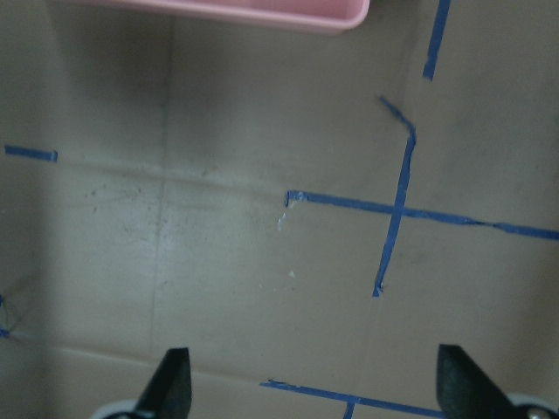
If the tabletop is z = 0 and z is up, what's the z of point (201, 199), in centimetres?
It's 0.0 centimetres up.
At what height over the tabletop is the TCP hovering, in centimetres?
The tips are 27.9 centimetres up.
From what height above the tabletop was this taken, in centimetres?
It's 41.9 centimetres up.
